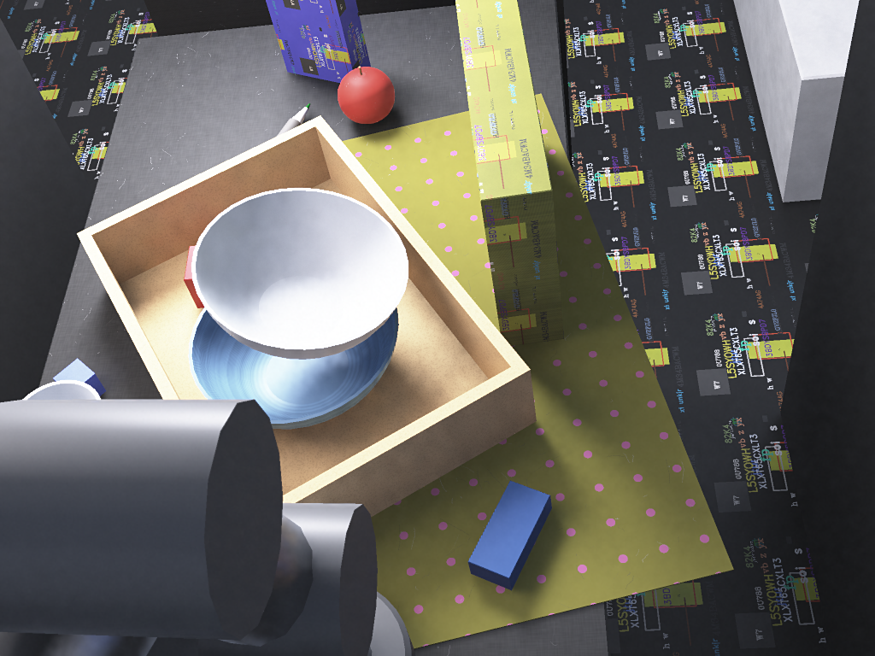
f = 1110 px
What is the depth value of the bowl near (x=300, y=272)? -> Roughly 1.00 m.
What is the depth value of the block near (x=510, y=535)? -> Roughly 0.85 m.
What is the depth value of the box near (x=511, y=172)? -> Roughly 0.86 m.
